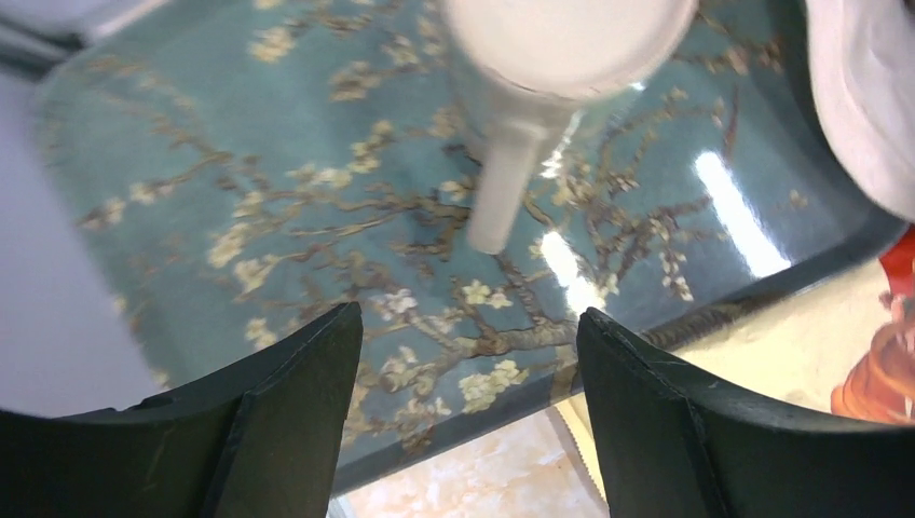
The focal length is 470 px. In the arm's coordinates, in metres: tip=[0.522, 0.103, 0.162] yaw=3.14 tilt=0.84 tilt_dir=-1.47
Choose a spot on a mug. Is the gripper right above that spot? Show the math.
Mug: at (554, 59)
Where the gripper would land: (488, 283)
Offset right in the picture ≈ 0.026 m
Offset up in the picture ≈ 0.078 m
Picture right, in the arm's axes = (cos(yaw), sin(yaw)) = (cos(3.14), sin(3.14)) = (-1.000, 0.002)
Picture up, in the arm's axes = (-sin(yaw), cos(yaw)) = (-0.002, -1.000)
Move = offset right × picture right + offset up × picture up = 0.026 × (-1.000, 0.002) + 0.078 × (-0.002, -1.000) = (-0.026, -0.078) m
Goal = tip + move = (0.522, 0.103) + (-0.026, -0.078) = (0.496, 0.025) m
Distance to move = √((-0.026)² + (-0.078)²) = 0.082 m
Lined up (within 0.02 m)? 0.082 ≥ 0.02, so no
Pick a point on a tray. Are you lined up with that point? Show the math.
Tray: at (261, 167)
Where the gripper would land: (488, 283)
Offset right in the picture ≈ -0.139 m
Offset up in the picture ≈ 0.070 m
Picture right, in the arm's axes = (cos(yaw), sin(yaw)) = (cos(3.14), sin(3.14)) = (-1.000, 0.002)
Picture up, in the arm's axes = (-sin(yaw), cos(yaw)) = (-0.002, -1.000)
Move = offset right × picture right + offset up × picture up = -0.139 × (-1.000, 0.002) + 0.070 × (-0.002, -1.000) = (0.139, -0.070) m
Goal = tip + move = (0.522, 0.103) + (0.139, -0.070) = (0.661, 0.033) m
Distance to move = √(0.139² + (-0.070)²) = 0.156 m
Lined up (within 0.02 m)? 0.156 ≥ 0.02, so no
